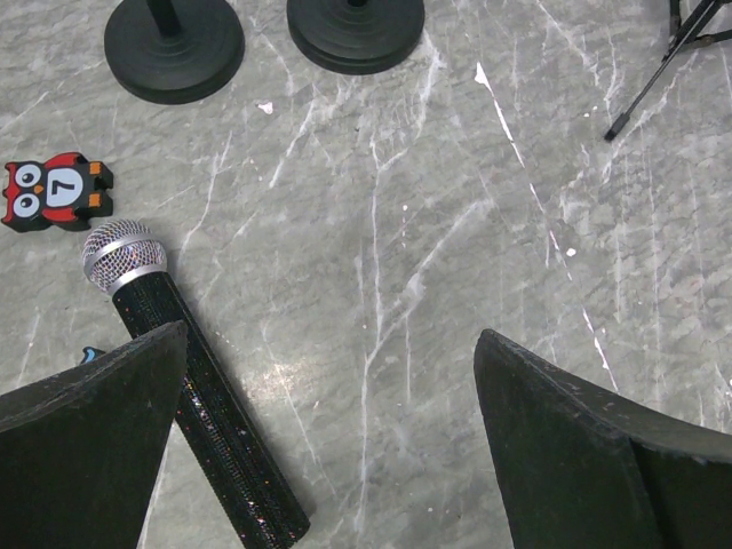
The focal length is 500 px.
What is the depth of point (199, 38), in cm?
38.9
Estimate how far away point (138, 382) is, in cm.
11.5
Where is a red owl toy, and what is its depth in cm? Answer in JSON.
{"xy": [56, 195], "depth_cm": 34.5}
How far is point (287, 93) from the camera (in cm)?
39.6
